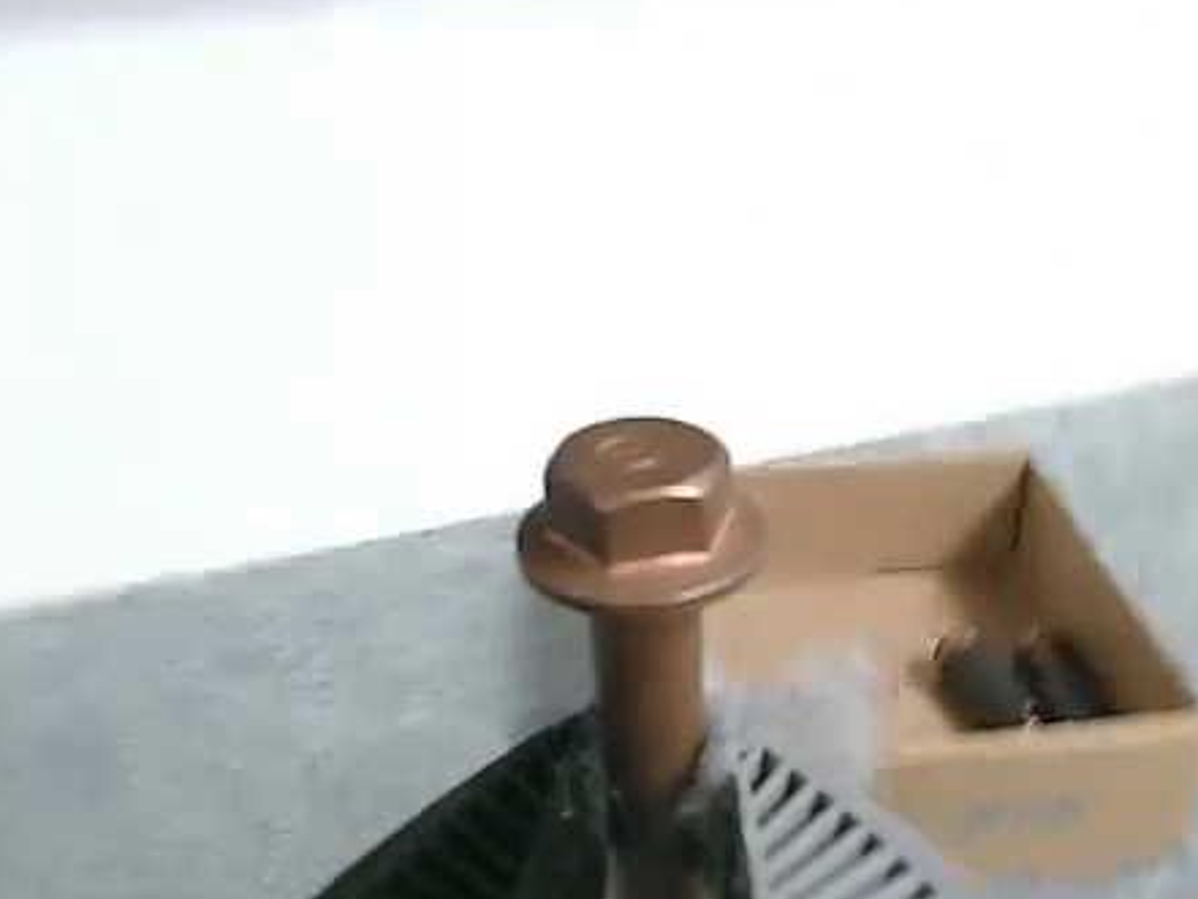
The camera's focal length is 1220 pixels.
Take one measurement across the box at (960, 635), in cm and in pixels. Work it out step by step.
True size ≈ 17.8 cm
Edge pixels: (758, 468), (1189, 825)
Apparent size = √((1189 − 758)² + (825 − 468)²) = 560 px
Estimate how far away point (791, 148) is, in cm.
47.5
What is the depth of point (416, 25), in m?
0.409
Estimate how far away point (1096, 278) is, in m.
0.555
